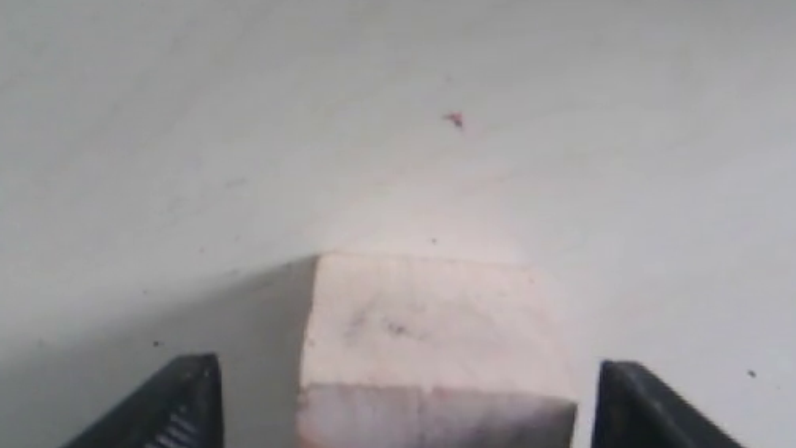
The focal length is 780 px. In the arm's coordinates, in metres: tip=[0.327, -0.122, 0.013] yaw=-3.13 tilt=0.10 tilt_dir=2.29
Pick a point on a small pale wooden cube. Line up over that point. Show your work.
Small pale wooden cube: at (437, 402)
Spot straight below the gripper: (419, 416)
Gap right in the picture ≈ 0.001 m
Gap up in the picture ≈ 0.012 m
Picture right, in the arm's axes = (cos(yaw), sin(yaw)) = (cos(-3.13), sin(-3.13)) = (-1.000, -0.012)
Picture up, in the arm's axes = (-sin(yaw), cos(yaw)) = (0.012, -1.000)
Move = gap right × picture right + gap up × picture up = 0.001 × (-1.000, -0.012) + 0.012 × (0.012, -1.000) = (-0.001, -0.012) m
Goal = tip + move = (0.327, -0.122) + (-0.001, -0.012) = (0.326, -0.134) m
Length of the move = √((-0.001)² + (-0.012)²) = 0.012 m
Lined up before moving (within 0.02 m)? 0.012 < 0.02, so yes
